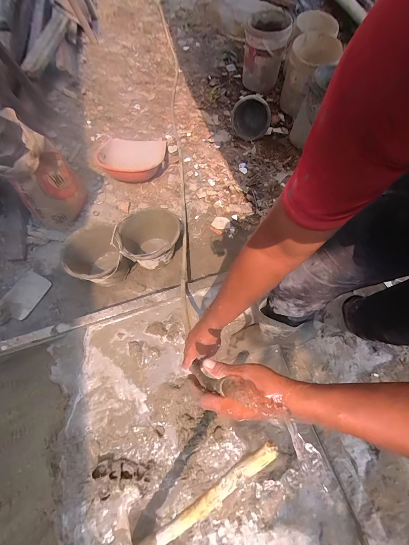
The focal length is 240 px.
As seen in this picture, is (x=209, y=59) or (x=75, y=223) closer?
(x=75, y=223)

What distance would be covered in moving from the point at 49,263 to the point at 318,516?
1.545 meters

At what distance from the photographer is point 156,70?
6.578ft

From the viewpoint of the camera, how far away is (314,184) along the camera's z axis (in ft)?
0.937

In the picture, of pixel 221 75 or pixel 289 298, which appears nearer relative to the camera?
pixel 289 298

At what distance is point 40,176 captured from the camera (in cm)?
108.0

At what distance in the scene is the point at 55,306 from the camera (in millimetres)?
1189

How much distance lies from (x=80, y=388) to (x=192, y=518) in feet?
1.998

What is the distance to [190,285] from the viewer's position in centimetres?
109.1

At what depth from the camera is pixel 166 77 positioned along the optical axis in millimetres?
1978

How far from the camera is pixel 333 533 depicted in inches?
31.34

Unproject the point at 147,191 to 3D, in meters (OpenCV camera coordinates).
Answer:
(-0.350, -0.505, 1.501)

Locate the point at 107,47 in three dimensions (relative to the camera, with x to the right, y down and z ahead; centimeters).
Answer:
(-82.1, -190.9, 205.6)

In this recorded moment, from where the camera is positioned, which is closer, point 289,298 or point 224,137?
point 289,298

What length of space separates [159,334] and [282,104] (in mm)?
1915

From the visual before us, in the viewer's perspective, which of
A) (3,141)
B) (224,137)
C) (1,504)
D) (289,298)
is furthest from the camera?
(224,137)

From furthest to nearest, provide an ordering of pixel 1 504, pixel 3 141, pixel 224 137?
1. pixel 224 137
2. pixel 3 141
3. pixel 1 504

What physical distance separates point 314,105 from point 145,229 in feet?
4.179

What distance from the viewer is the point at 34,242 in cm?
129.1

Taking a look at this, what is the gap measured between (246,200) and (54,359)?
1.294 m

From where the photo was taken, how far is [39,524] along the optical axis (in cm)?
83.2

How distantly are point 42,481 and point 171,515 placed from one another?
0.485 m

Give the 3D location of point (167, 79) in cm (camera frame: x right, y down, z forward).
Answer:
(-29.9, -155.9, 195.9)
